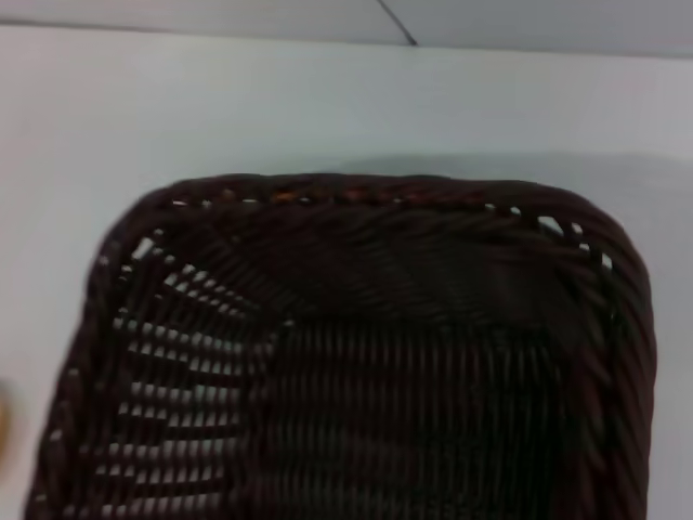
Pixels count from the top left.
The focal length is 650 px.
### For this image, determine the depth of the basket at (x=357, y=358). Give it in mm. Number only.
349

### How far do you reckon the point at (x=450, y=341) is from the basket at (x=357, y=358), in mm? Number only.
51

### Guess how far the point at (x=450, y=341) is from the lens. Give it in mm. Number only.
333

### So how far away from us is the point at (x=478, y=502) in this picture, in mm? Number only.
313

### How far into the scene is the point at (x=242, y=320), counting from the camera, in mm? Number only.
363

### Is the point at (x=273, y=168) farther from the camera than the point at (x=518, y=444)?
yes

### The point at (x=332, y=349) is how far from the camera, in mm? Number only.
355

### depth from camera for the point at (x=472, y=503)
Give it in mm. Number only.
314

